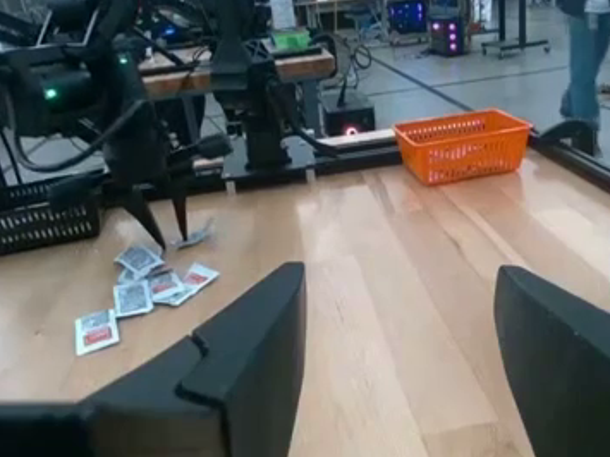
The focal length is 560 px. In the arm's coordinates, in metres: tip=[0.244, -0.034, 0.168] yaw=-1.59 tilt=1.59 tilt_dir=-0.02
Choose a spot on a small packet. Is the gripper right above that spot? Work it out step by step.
Small packet: at (97, 327)
Going straight down, the gripper lands: below the image
Gap right in the image ≈ -0.235 m
Gap up in the image ≈ 0.301 m
Image right, in the arm's axes = (cos(yaw), sin(yaw)) = (cos(-1.59), sin(-1.59)) = (-0.019, -1.000)
Image up, in the arm's axes = (-sin(yaw), cos(yaw)) = (1.000, -0.019)
Move = gap right × image right + gap up × image up = -0.235 × (-0.019, -1.000) + 0.301 × (1.000, -0.019) = (0.305, 0.229) m
Goal = tip + move = (0.244, -0.034) + (0.305, 0.229) = (0.549, 0.195) m
Distance to move = √(0.305² + 0.229²) = 0.381 m
Lined up (within 0.02 m)? 0.381 ≥ 0.02, so no
